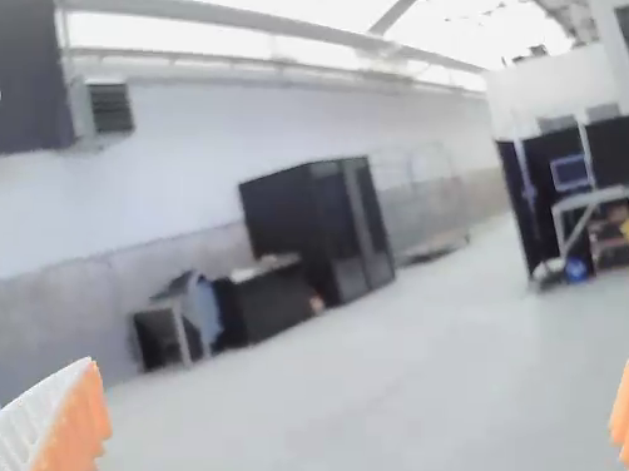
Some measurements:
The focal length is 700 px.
Say the depth of point x=422, y=181. Measure in metres.
Answer: 6.90 meters
Between point x=110, y=90 and point x=182, y=40, which is nearer the lens?
Answer: point x=110, y=90
What is the depth separation between point x=48, y=266 and point x=231, y=296, the farther of the two? Measure in metres.
Answer: 1.03 meters
distance from camera to point x=523, y=107? Measure in metres.
Answer: 6.23 meters
What's the range from the camera to point x=167, y=236? Measure in metres.
Answer: 4.51 meters
how far point x=422, y=181 from point x=182, y=40
Measure in metres.
Answer: 3.22 meters
I'd like to know the distance between point x=523, y=107 and point x=231, y=296. Measure in metres.
Answer: 3.37 meters
